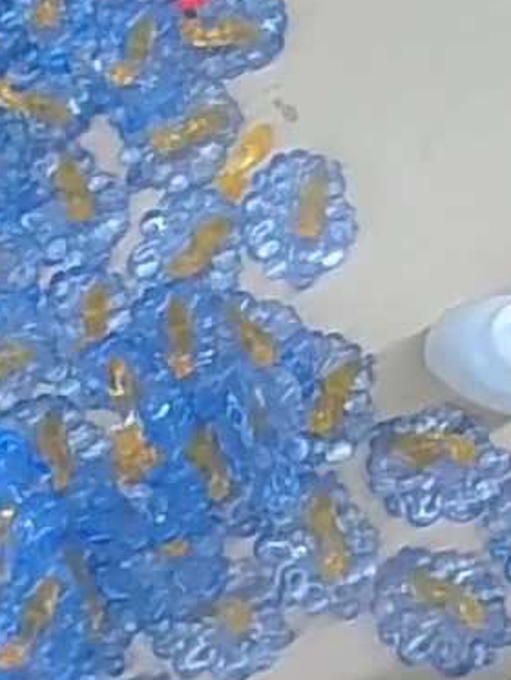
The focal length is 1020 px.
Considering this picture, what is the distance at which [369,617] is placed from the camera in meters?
0.27

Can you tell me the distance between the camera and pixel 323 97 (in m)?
0.30

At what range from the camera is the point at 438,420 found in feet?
0.93

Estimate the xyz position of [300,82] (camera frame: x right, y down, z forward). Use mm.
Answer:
(13, -77, 302)

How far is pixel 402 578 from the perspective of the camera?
27.3cm

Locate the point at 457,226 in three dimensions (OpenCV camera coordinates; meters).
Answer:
(0.058, -0.033, 0.292)

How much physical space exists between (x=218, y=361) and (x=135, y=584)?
0.06 meters

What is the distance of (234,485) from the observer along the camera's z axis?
27.4cm

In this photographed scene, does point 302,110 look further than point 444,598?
Yes

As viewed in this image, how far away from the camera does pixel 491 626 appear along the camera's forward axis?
0.900 ft

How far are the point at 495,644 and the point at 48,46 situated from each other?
21.0cm

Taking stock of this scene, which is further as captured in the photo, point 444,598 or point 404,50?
point 404,50

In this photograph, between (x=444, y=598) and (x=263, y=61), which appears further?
(x=263, y=61)

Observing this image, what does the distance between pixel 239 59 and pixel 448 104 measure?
0.06 meters

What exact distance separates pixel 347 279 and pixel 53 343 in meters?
0.08

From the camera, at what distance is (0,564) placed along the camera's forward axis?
27.3cm

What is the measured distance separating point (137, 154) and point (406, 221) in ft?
0.27

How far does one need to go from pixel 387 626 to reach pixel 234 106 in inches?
5.98

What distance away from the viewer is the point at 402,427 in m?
0.28

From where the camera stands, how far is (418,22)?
0.999 feet

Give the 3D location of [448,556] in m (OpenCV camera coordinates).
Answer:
(0.052, 0.059, 0.277)
